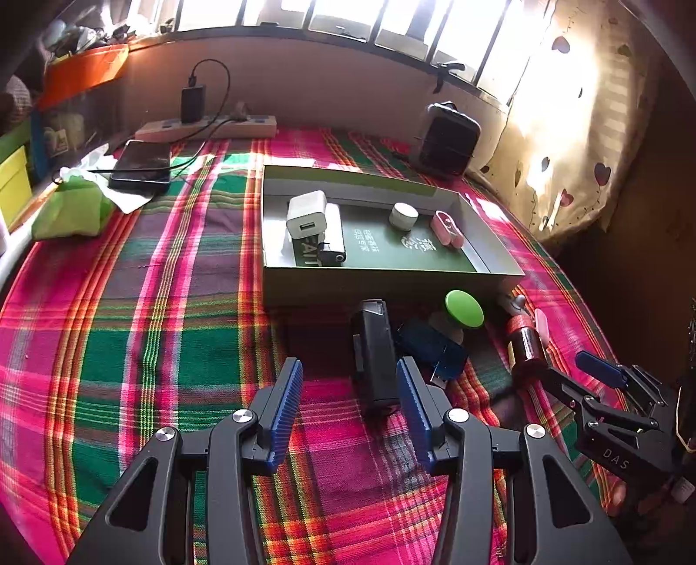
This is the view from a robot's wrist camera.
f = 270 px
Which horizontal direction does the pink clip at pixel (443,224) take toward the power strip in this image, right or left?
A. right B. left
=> B
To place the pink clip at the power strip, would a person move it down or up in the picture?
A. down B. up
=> B
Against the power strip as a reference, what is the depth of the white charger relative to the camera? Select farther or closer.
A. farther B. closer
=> B
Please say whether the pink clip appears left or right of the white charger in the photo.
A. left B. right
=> B
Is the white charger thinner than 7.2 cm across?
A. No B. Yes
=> B
